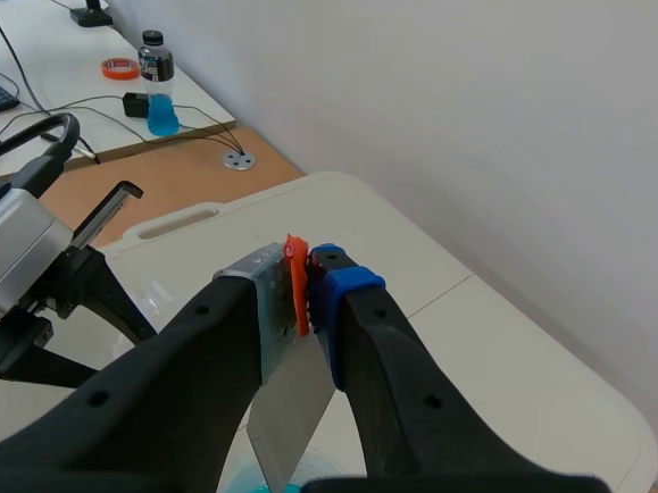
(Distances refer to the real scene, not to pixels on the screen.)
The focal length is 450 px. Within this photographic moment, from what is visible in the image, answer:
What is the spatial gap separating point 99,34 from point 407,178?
1.128m

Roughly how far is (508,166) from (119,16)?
1.434 m

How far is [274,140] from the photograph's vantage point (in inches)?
42.52

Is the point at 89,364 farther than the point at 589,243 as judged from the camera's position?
No

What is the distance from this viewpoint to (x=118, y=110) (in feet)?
3.565

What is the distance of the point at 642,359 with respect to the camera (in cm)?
58.6

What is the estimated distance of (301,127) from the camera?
97.7 cm

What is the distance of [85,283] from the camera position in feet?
0.798

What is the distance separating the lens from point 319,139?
945mm

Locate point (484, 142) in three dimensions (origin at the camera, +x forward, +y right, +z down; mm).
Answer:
(651, 231, -155)

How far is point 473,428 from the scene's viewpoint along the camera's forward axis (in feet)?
0.197

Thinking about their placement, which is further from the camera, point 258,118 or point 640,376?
point 258,118

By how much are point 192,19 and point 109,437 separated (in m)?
1.291

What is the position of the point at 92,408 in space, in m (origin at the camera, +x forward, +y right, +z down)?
(0.063, -0.033, 0.023)

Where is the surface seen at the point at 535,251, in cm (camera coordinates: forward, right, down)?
(65.4, 31.1, 0.8)

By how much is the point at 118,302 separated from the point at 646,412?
70.5cm

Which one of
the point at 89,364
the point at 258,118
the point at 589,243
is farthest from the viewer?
the point at 258,118

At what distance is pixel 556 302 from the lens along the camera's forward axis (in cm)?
65.8

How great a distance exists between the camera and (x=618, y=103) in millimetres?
499

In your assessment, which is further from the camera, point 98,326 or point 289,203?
point 289,203

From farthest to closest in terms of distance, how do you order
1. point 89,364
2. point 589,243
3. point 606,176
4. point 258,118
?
point 258,118, point 589,243, point 606,176, point 89,364

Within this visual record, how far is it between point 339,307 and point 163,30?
143.9 centimetres

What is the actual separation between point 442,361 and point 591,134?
337mm
